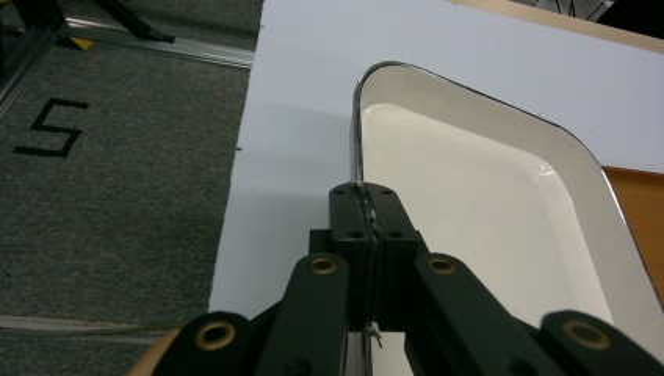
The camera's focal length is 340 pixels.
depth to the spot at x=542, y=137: 221 mm
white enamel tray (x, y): x=484, y=204
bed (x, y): Can't see any bed
